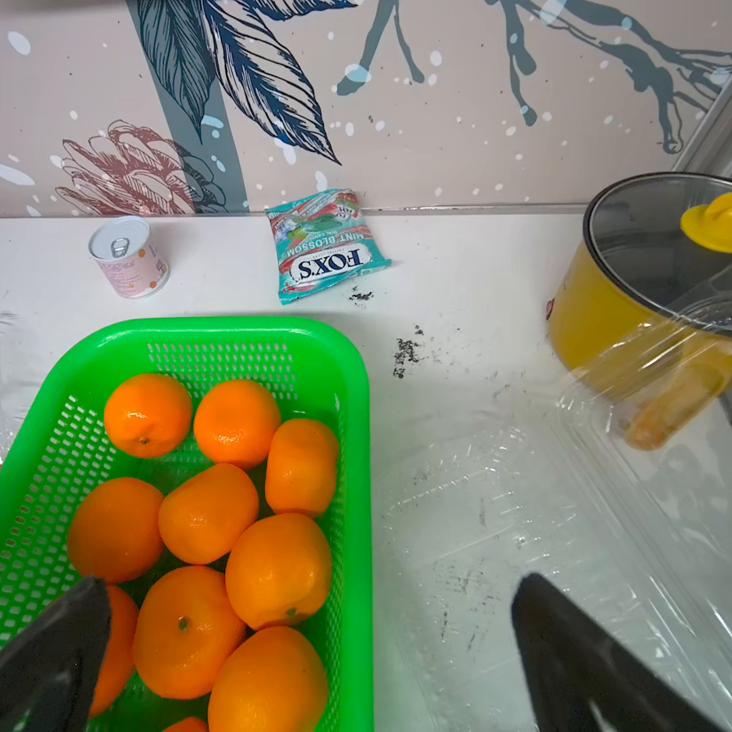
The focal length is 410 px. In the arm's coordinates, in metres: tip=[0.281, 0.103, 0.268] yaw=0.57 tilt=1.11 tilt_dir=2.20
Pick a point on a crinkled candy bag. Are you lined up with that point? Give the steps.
Crinkled candy bag: pixel (324, 254)
Where the gripper would land if lowered vertically: (346, 649)
Error right in the image: about -0.013 m
Error up in the image: about 0.373 m
Image right, in the arm's axes = (cos(yaw), sin(yaw)) = (cos(0.57), sin(0.57)) = (0.842, 0.540)
Image up, in the arm's axes = (-sin(yaw), cos(yaw)) = (-0.540, 0.842)
Move = error right * image right + error up * image up = -0.013 * (0.842, 0.540) + 0.373 * (-0.540, 0.842) = (-0.212, 0.307) m
Target = tip + move = (0.281, 0.103) + (-0.212, 0.307) = (0.069, 0.410) m
Distance to move = sqrt((-0.212)^2 + 0.307^2) = 0.373 m
Lined up (within 0.02 m)? 0.373 >= 0.02, so no
